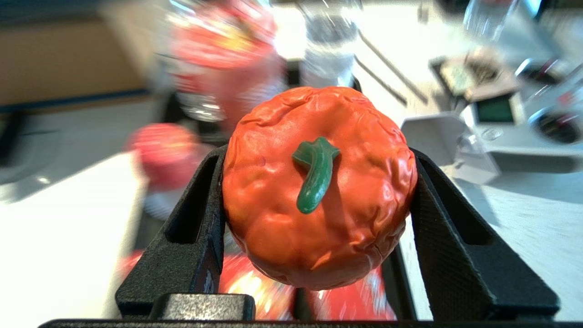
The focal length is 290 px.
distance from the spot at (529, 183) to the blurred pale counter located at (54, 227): 588 mm.
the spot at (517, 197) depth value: 350 mm.
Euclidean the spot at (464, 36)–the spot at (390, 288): 436 mm.
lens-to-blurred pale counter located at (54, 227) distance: 376 mm.
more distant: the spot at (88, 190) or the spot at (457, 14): The spot at (457, 14).
